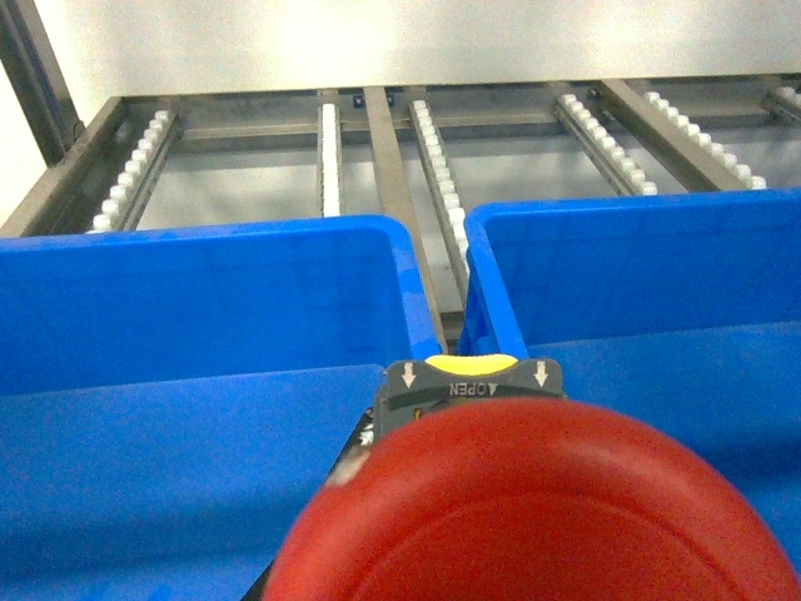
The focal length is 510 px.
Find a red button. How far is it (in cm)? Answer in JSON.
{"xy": [526, 513], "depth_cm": 6.9}
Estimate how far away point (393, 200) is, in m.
0.660
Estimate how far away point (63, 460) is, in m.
0.401
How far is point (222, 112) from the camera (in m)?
0.886
